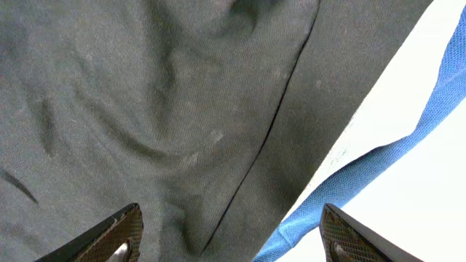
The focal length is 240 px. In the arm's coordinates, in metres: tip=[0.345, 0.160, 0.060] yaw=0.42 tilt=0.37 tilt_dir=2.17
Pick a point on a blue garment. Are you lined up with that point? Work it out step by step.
Blue garment: at (348, 181)
Going straight down, the gripper lands at: (234, 192)
Offset right in the picture ~ 0.063 m
Offset up in the picture ~ 0.002 m
Picture right, in the arm's axes = (cos(yaw), sin(yaw)) = (cos(0.42), sin(0.42)) = (0.913, 0.408)
Picture up, in the arm's axes = (-sin(yaw), cos(yaw)) = (-0.408, 0.913)
Move = offset right * picture right + offset up * picture up = 0.063 * (0.913, 0.408) + 0.002 * (-0.408, 0.913) = (0.057, 0.028) m
Goal = tip + move = (0.345, 0.160) + (0.057, 0.028) = (0.402, 0.188) m
Length of the move = sqrt(0.057**2 + 0.028**2) = 0.064 m
Lined up (within 0.02 m)? 0.064 >= 0.02, so no
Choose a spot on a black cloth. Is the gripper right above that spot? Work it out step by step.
Black cloth: at (180, 102)
Going straight down, the gripper lands at: (234, 192)
Offset right in the picture ~ -0.028 m
Offset up in the picture ~ 0.045 m
Picture right, in the arm's axes = (cos(yaw), sin(yaw)) = (cos(0.42), sin(0.42)) = (0.913, 0.408)
Picture up, in the arm's axes = (-sin(yaw), cos(yaw)) = (-0.408, 0.913)
Move = offset right * picture right + offset up * picture up = -0.028 * (0.913, 0.408) + 0.045 * (-0.408, 0.913) = (-0.044, 0.030) m
Goal = tip + move = (0.345, 0.160) + (-0.044, 0.030) = (0.301, 0.190) m
Length of the move = sqrt((-0.044)**2 + 0.030**2) = 0.053 m
Lined up (within 0.02 m)? 0.053 >= 0.02, so no
